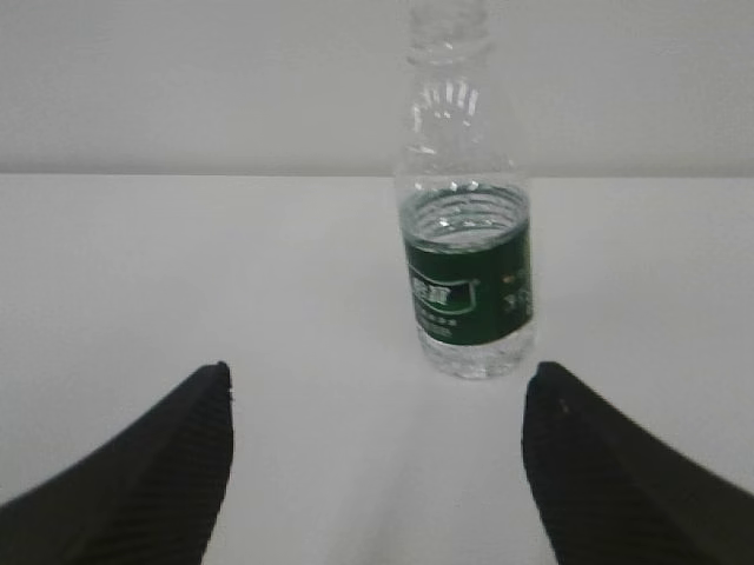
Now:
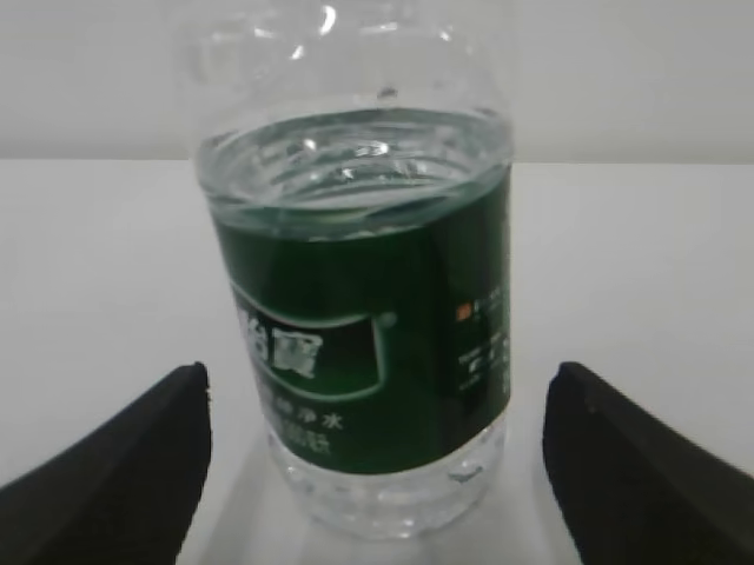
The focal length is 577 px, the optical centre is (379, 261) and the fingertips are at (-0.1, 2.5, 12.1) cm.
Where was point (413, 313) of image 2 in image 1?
[486, 280]
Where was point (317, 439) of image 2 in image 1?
[445, 330]
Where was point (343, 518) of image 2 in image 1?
[453, 367]
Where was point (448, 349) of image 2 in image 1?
[500, 294]
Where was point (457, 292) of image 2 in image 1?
[503, 271]
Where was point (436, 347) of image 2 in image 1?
[495, 293]
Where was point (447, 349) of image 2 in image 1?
[499, 294]
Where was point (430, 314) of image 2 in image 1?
[492, 280]
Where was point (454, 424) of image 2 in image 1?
[502, 326]
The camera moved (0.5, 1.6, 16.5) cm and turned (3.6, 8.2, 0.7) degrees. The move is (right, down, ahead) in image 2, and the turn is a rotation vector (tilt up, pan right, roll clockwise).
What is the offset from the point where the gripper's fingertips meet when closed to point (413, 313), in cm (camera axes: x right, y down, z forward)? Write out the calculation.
In image 1: (486, 280)
Lens distortion: small, but the point shifts too little to triangulate reliably
Depth by eye: about 10.0 cm
Right of the camera = (x - centre x) * depth / focal length = (413 - 379) * 10.0 / 577 = 0.6 cm
Down from the camera = (y - centre y) * depth / focal length = (313 - 261) * 10.0 / 577 = 0.9 cm
Offset = (right, down, depth) - fingertips = (0.6, 0.9, 10.0) - (-0.1, 2.5, 12.1) = (0.7, -1.6, -2.1) cm
Between the fingers? no
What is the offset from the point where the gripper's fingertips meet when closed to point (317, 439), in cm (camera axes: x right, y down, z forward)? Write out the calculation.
In image 1: (445, 330)
Lens distortion: small
Without the rotation = (445, 330) rotated by (-3.6, -8.2, -0.7) degrees = (363, 366)
Shift in y = 366 - 439 = -73 px
Pixels from centre = 366 - 261 = 105 px
Depth = (focal length * move down - pixels from centre * move ahead) / shift = (577 * 1.6 - 105 * 16.5) / (-73) = (923.2 - 1732.5) / (-73) = -809.3 / (-73) = 11.1 cm
Right of the camera = (x - centre x) * depth / focal length = (317 - 379) * 11.1 / 577 = -1.2 cm
Down from the camera = (y - centre y) * depth / focal length = (439 - 261) * 11.1 / 577 = 3.4 cm
Offset = (right, down, depth) - fingertips = (-1.2, 3.4, 11.1) - (-0.1, 2.5, 12.1) = (-1.1, 0.9, -1.0) cm
Between the fingers? yes
